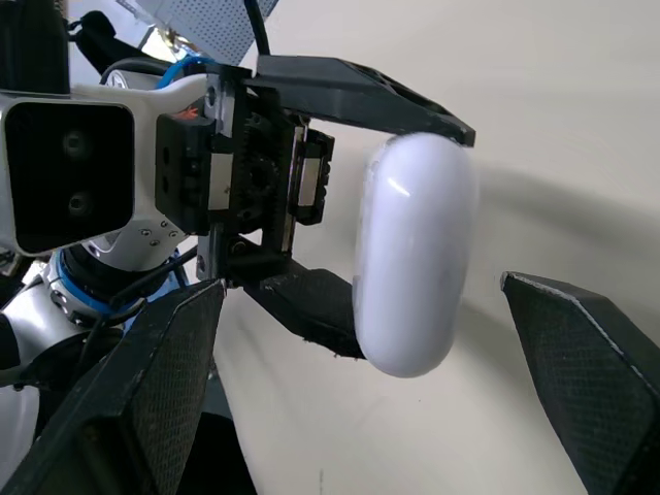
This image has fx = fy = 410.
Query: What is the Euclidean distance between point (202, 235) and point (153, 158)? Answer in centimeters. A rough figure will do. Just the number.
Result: 4
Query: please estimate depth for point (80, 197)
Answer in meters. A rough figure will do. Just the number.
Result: 0.13
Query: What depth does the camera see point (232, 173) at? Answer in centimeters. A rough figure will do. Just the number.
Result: 14
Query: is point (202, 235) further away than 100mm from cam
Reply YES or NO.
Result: YES
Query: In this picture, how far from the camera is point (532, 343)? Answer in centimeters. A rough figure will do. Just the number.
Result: 9
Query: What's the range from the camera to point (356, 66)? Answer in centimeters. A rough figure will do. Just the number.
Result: 10
